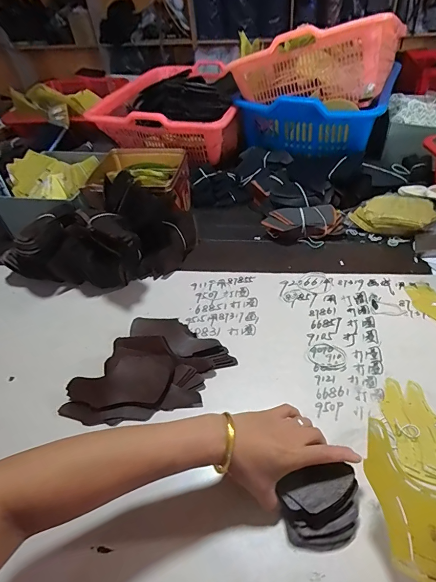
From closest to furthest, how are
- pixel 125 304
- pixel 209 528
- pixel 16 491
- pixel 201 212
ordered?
pixel 16 491, pixel 209 528, pixel 125 304, pixel 201 212

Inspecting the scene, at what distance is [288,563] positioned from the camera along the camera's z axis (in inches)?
13.98

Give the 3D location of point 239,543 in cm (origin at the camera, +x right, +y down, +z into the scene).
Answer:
(2.4, 28.4, 37.6)

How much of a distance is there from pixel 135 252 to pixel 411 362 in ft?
1.76

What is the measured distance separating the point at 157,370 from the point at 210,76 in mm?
1085

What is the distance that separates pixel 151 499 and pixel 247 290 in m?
0.39

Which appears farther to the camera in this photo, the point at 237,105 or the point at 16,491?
the point at 237,105

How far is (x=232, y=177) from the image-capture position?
3.182ft

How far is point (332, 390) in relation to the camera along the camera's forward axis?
507 mm

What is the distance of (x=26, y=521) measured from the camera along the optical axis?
0.30 m

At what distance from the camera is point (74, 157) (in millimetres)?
968

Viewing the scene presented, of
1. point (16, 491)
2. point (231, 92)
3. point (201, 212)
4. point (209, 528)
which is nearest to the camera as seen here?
point (16, 491)

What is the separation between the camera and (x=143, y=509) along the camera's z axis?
1.390 feet

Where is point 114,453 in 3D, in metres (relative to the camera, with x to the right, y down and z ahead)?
(-0.096, 0.154, 0.336)

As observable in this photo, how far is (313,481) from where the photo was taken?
0.38 metres

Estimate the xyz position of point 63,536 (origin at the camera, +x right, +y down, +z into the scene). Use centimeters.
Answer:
(-17.8, 28.6, 40.9)

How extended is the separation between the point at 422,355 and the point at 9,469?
0.55 metres

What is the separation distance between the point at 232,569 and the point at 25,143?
123.2cm

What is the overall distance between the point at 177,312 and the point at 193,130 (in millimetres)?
551

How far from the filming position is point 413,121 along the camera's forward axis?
94.8 cm

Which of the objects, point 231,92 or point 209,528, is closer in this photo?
point 209,528

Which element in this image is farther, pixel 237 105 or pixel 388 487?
pixel 237 105

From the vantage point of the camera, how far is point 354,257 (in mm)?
741
